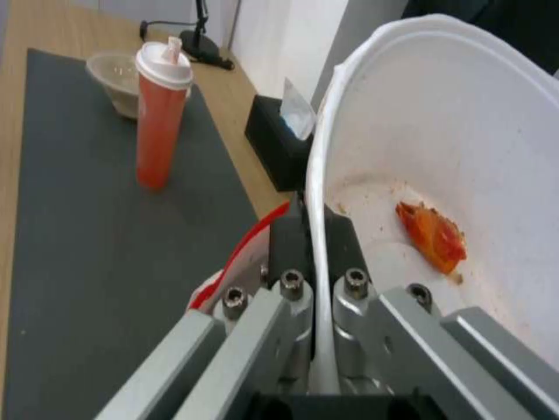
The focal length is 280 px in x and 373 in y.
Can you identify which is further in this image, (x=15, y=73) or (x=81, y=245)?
(x=15, y=73)

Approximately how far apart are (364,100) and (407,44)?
0.033 metres

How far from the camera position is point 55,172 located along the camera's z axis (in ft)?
1.584

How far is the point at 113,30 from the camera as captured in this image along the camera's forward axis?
2.856 feet

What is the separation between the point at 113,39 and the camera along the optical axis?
2.730 feet

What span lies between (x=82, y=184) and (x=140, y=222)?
11.2 cm

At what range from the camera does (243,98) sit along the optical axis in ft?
3.140

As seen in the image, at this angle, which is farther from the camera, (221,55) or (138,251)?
(221,55)

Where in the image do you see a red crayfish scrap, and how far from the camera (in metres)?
(432, 236), 0.204 metres

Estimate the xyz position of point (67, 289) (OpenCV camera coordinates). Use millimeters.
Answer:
(-290, 83, 382)

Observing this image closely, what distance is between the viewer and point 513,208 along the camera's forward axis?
0.654ft

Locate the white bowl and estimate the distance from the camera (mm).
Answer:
(465, 145), 203 mm

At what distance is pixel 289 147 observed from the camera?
0.682 m

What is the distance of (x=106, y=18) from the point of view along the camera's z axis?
89.9 cm

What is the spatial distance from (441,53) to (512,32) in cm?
81.8

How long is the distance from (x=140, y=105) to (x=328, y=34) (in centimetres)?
52.5

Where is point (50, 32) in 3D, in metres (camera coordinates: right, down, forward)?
(-0.594, -0.339, 0.725)

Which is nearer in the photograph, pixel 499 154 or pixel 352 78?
pixel 352 78

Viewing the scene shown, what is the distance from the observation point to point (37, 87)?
588 mm
